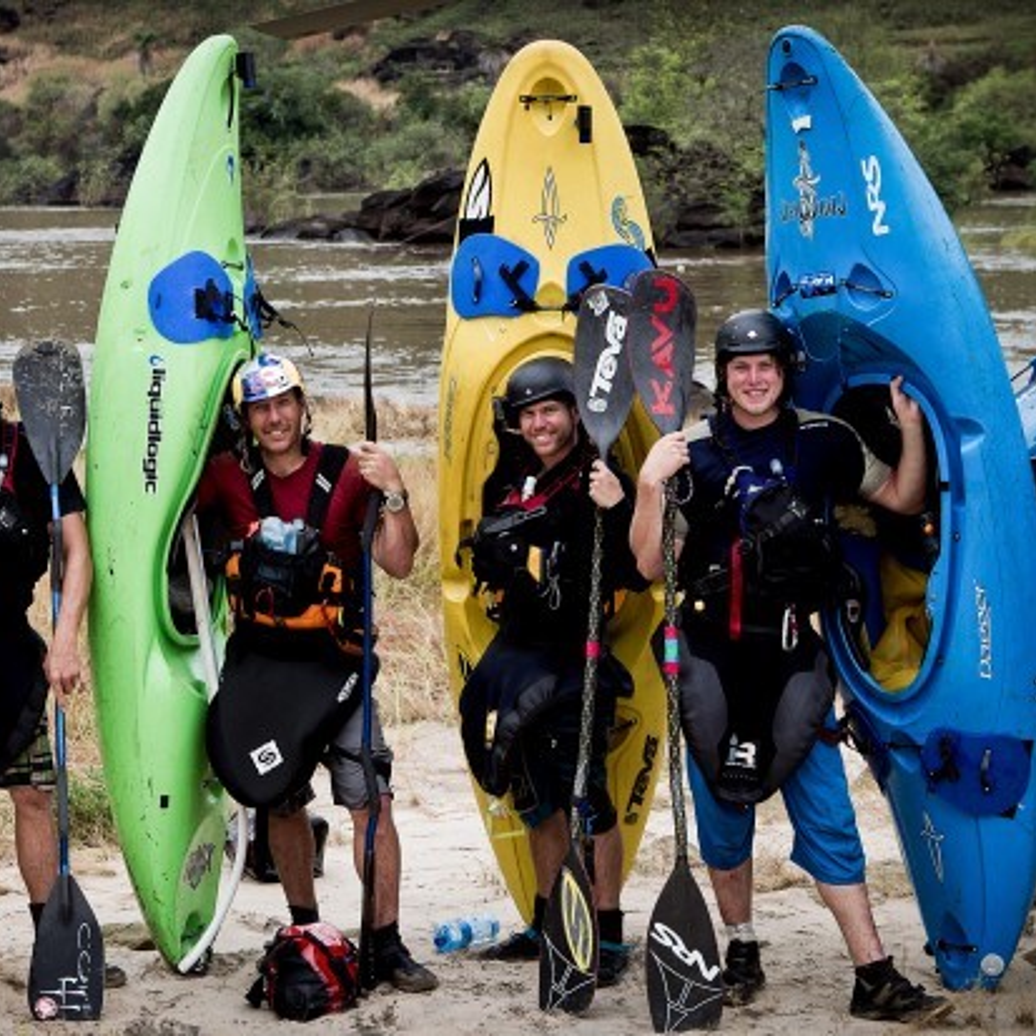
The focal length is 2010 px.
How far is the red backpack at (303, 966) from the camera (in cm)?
505.9
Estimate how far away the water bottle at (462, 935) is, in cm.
563.3
